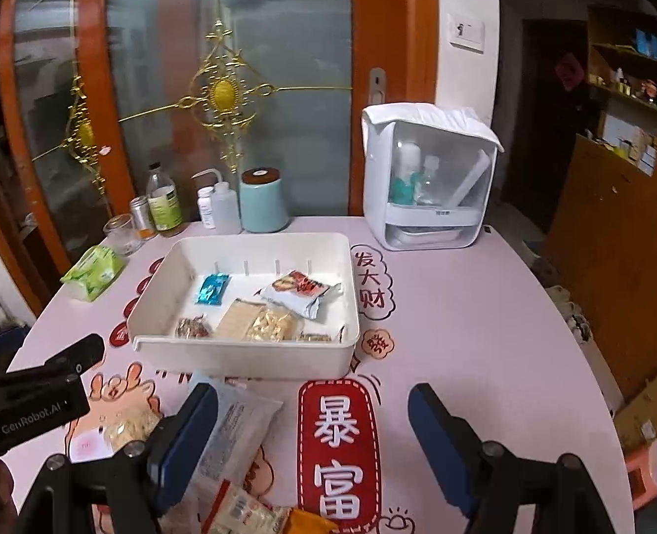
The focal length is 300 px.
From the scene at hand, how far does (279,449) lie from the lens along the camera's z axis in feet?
0.97

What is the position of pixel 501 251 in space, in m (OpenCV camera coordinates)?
(0.419, -0.050, 0.649)

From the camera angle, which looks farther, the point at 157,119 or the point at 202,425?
the point at 157,119

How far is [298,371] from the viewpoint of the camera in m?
0.36

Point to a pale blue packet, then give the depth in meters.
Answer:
[232, 430], 0.286 meters

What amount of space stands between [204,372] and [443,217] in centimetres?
50.7

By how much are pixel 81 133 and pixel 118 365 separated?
27.92 inches

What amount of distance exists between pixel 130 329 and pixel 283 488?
0.28m

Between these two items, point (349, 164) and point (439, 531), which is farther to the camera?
point (349, 164)

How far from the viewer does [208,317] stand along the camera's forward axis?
461 millimetres

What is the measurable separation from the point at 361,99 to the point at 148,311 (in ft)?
1.98

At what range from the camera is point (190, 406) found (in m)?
0.09

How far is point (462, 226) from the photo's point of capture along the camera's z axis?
0.61 m

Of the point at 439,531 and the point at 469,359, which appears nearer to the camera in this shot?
the point at 439,531

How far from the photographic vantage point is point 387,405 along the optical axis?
1.134 ft

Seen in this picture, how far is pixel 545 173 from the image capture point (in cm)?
200.7

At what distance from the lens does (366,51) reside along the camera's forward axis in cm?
53.7

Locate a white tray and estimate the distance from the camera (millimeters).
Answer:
(242,355), 333 millimeters

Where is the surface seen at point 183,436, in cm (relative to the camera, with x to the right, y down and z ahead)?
(-4.3, 4.9, 7.1)
